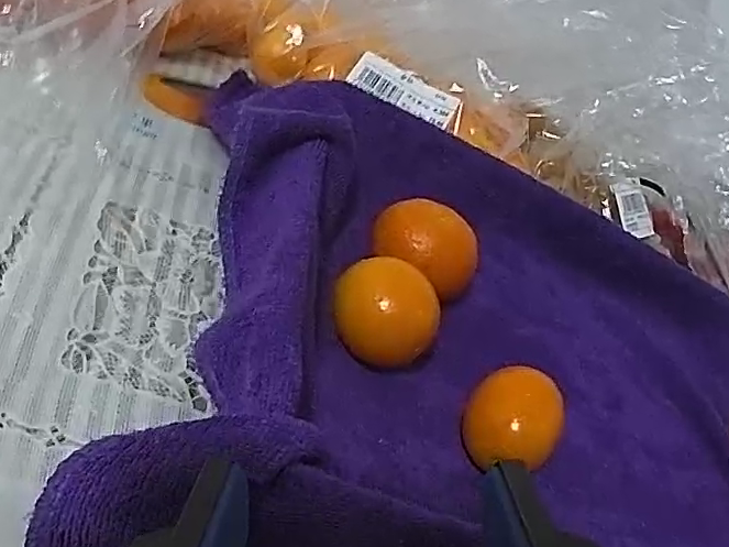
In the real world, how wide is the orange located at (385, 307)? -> roughly 3.3 centimetres
